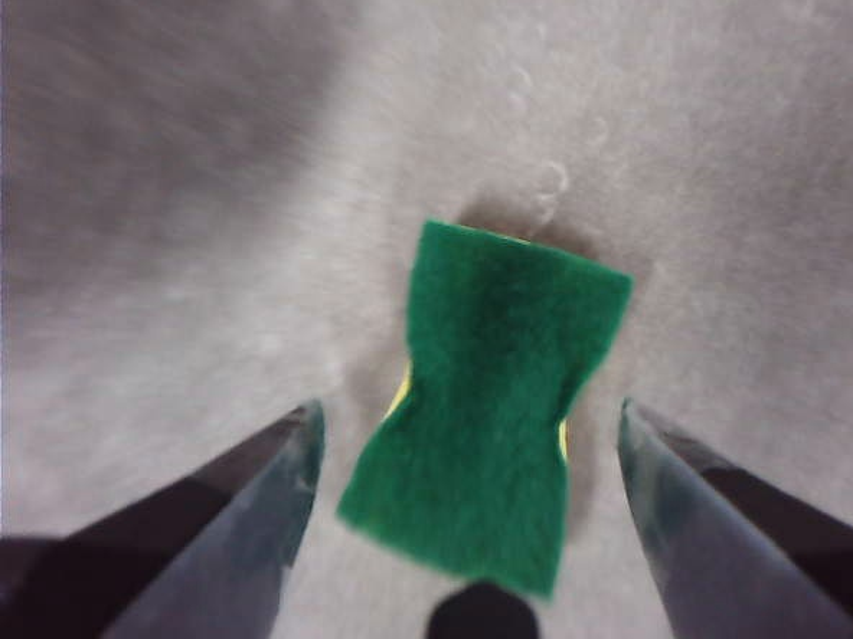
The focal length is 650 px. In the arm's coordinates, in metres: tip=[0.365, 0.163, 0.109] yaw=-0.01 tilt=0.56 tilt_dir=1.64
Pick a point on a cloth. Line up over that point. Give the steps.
Cloth: at (490, 409)
Spot straight below the gripper: (480, 416)
Offset right in the image ≈ 0.004 m
Offset up in the image ≈ 0.002 m
Image right, in the arm's axes = (cos(yaw), sin(yaw)) = (cos(-0.01), sin(-0.01)) = (1.000, -0.010)
Image up, in the arm's axes = (-sin(yaw), cos(yaw)) = (0.010, 1.000)
Move = offset right × image right + offset up × image up = 0.004 × (1.000, -0.010) + 0.002 × (0.010, 1.000) = (0.004, 0.002) m
Goal = tip + move = (0.365, 0.163) + (0.004, 0.002) = (0.369, 0.165) m
Length of the move = √(0.004² + 0.002²) = 0.004 m
Lined up before moving (within 0.02 m)? 0.004 < 0.02, so yes
